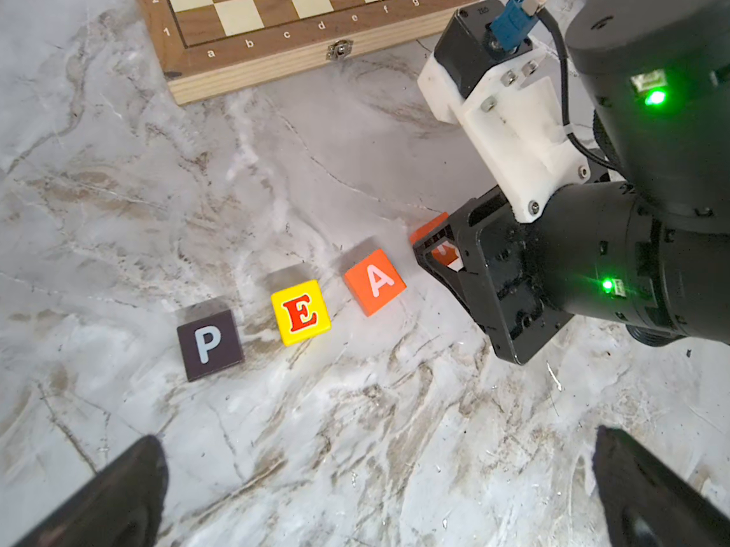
1. distance from fingertips to the block at (x=300, y=311)? Answer in a sentence.
The block at (x=300, y=311) is 163 millimeters away.
